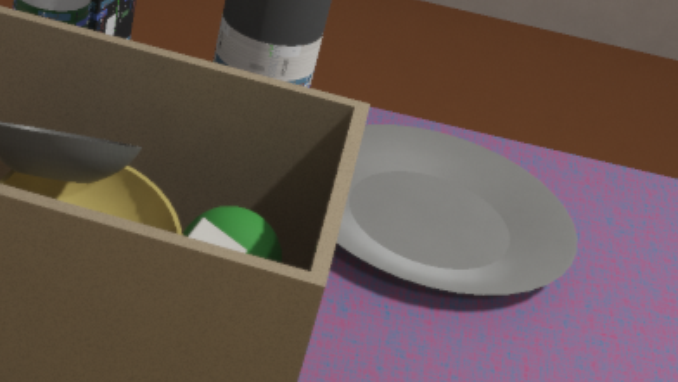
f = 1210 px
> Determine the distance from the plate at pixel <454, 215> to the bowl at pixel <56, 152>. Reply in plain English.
My estimate is 16.7 inches.
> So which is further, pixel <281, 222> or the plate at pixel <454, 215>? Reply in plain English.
The plate at pixel <454, 215> is farther.
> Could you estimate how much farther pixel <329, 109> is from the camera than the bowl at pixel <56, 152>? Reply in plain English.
Pixel <329, 109> is 4.2 inches farther back.
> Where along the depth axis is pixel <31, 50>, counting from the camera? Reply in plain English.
It's roughly 30.7 inches from the lens.
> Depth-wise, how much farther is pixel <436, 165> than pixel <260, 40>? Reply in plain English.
Roughly 7.7 inches farther from the camera.
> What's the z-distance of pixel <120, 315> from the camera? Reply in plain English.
About 25.2 inches from the camera.
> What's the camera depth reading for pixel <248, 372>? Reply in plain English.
Around 25.5 inches.
